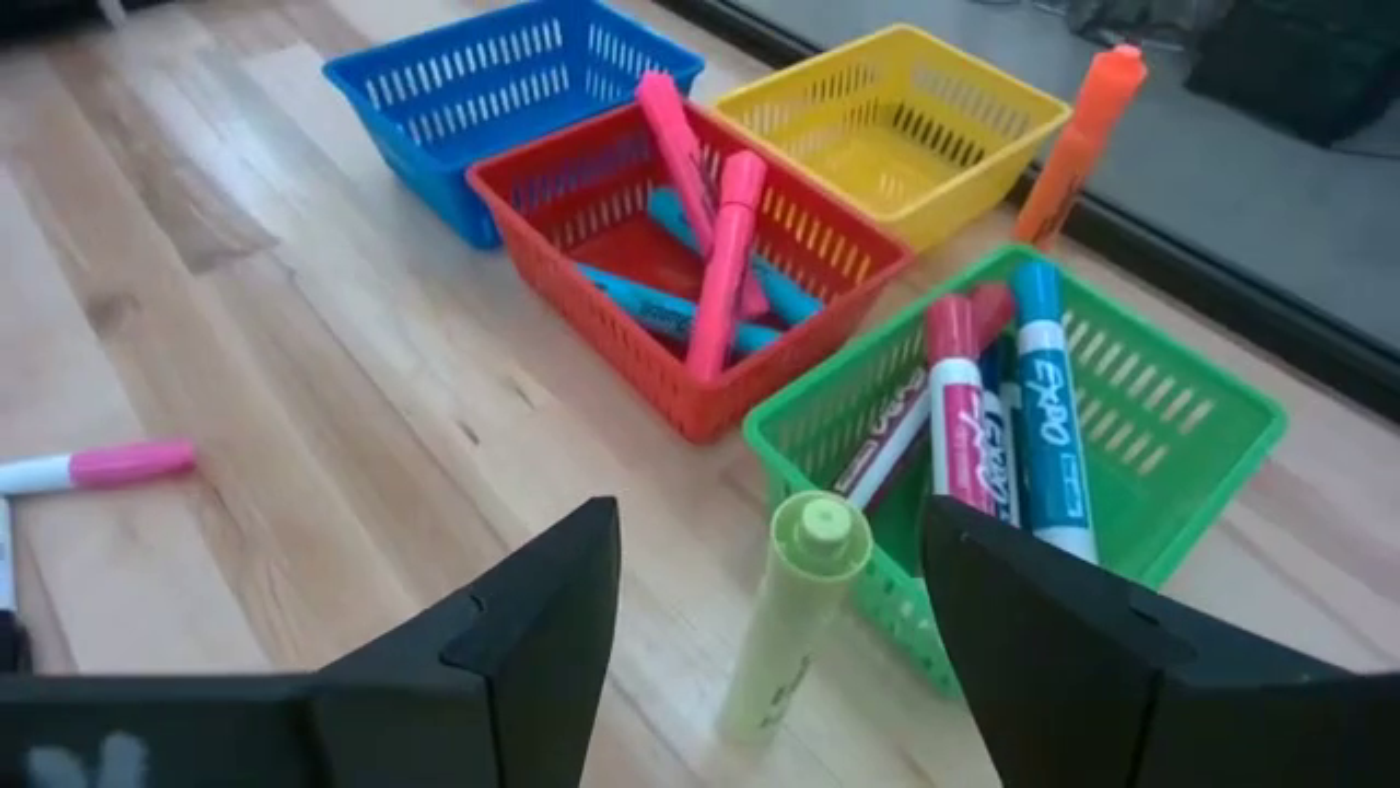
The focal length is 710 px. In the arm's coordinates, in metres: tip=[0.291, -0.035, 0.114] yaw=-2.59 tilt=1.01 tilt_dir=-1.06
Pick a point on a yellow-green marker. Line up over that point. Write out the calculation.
Yellow-green marker: at (782, 613)
Spot straight below the gripper: (703, 726)
Offset right in the picture ≈ 0.008 m
Offset up in the picture ≈ 0.000 m
Picture right, in the arm's axes = (cos(yaw), sin(yaw)) = (cos(-2.59), sin(-2.59)) = (-0.852, -0.524)
Picture up, in the arm's axes = (-sin(yaw), cos(yaw)) = (0.524, -0.852)
Move = offset right × picture right + offset up × picture up = 0.008 × (-0.852, -0.524) + 0.000 × (0.524, -0.852) = (-0.007, -0.004) m
New position = tip + move = (0.291, -0.035) + (-0.007, -0.004) = (0.284, -0.039) m
Length of the move = √((-0.007)² + (-0.004)²) = 0.008 m
Lined up already (within 0.02 m)? 0.008 < 0.02, so yes
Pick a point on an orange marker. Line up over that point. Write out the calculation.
Orange marker: at (1077, 143)
Spot straight below the gripper: (703, 726)
Offset right in the picture ≈ 0.136 m
Offset up in the picture ≈ 0.192 m
Picture right, in the arm's axes = (cos(yaw), sin(yaw)) = (cos(-2.59), sin(-2.59)) = (-0.852, -0.524)
Picture up, in the arm's axes = (-sin(yaw), cos(yaw)) = (0.524, -0.852)
Move = offset right × picture right + offset up × picture up = 0.136 × (-0.852, -0.524) + 0.192 × (0.524, -0.852) = (-0.015, -0.235) m
New position = tip + move = (0.291, -0.035) + (-0.015, -0.235) = (0.276, -0.270) m
Length of the move = √((-0.015)² + (-0.235)²) = 0.235 m
Lined up already (within 0.02 m)? 0.235 ≥ 0.02, so no
